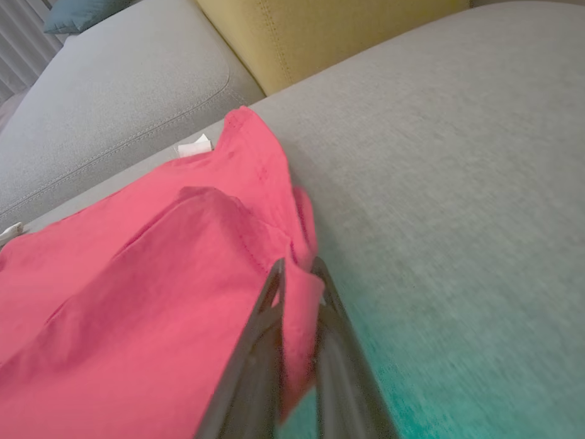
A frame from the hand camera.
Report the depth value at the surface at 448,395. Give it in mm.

103 mm

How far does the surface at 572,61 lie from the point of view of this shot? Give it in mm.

204 mm

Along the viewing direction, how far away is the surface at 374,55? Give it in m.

0.308 m

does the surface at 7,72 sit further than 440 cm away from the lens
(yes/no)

no

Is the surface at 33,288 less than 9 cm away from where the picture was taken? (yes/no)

no

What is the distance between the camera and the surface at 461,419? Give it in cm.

9.7 cm

